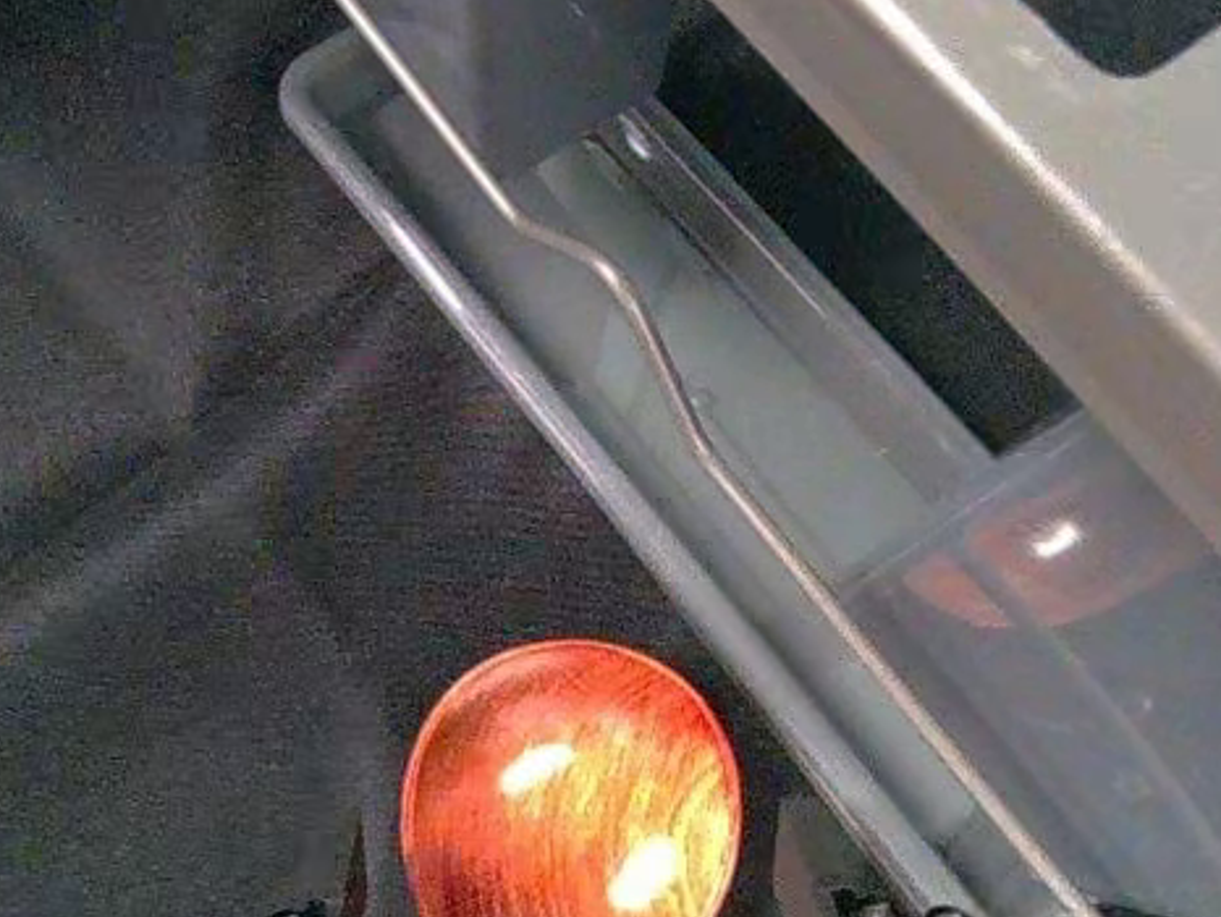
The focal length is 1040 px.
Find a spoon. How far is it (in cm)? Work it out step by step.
Pixel: (569, 834)
Edge pixels: (413, 892), (741, 791)
Size in the image = sqrt((741 - 413)^2 + (892 - 791)^2) = 343 px
Real size ≈ 6.2 cm
Distance from the camera = focal length * real size / size in the image = 1040 * 6.2 / 343 = 18.8 cm
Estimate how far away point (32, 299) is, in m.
0.239
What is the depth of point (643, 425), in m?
0.219
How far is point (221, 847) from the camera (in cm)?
20.3
